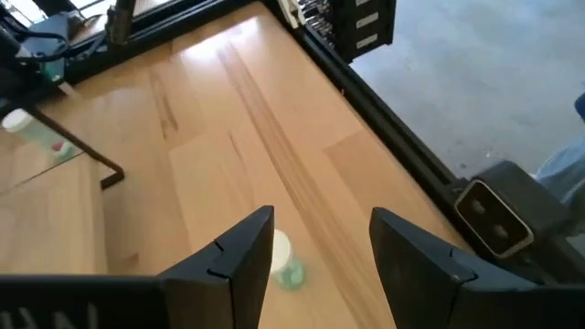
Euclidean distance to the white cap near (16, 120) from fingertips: 35.0 centimeters.
